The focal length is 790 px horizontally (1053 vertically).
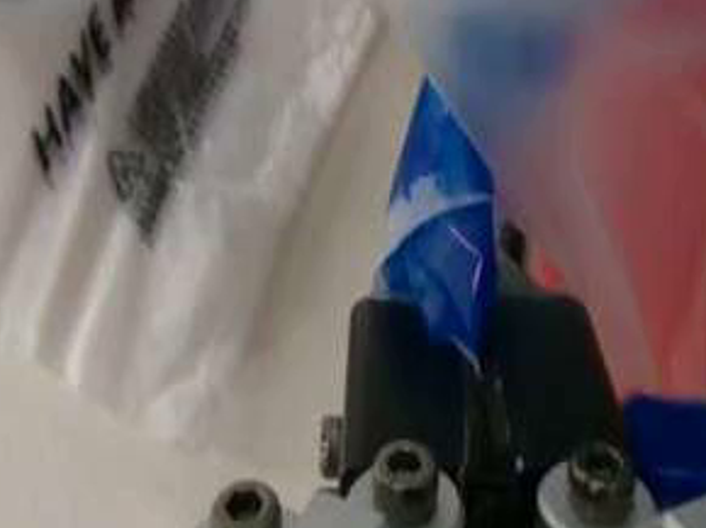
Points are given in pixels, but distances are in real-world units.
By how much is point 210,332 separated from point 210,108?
0.288ft

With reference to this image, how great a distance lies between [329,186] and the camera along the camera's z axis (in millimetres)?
486

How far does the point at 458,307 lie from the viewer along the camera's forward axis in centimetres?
12.0

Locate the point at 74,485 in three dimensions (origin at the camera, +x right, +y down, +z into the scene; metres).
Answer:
(-0.145, 0.087, 0.416)

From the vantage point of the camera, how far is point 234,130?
0.422 meters

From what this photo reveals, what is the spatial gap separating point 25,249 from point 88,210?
0.032 meters

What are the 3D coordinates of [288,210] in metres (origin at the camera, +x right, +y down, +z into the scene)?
(-0.035, -0.022, 0.435)

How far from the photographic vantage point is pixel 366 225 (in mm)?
503

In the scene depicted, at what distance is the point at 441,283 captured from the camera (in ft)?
0.401

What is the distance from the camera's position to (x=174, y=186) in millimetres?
404

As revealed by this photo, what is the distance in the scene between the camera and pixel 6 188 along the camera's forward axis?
357mm

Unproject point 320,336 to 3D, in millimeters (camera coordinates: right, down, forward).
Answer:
(-20, 34, 492)

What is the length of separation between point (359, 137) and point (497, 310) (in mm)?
382

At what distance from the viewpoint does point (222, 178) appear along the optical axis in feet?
1.370

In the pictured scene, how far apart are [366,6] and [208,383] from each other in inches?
7.11

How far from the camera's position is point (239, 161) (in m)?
0.423
